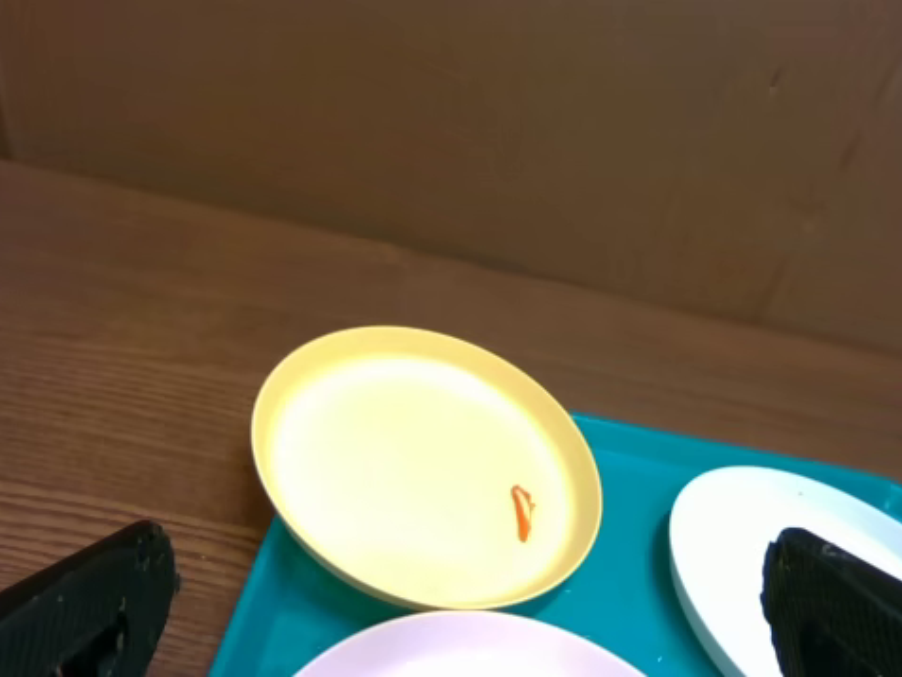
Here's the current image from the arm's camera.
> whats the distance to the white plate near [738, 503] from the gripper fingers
approximately 0.318 metres
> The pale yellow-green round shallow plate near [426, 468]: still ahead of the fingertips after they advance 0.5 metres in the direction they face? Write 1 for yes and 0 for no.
0
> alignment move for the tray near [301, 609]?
left: 0.070 metres, down: 0.144 metres
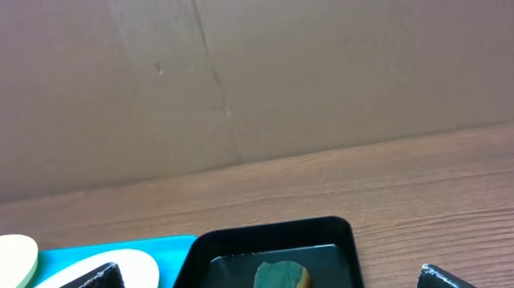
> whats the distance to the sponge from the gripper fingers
approximately 0.217 metres
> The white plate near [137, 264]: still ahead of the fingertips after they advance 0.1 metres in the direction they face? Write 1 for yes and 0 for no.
1
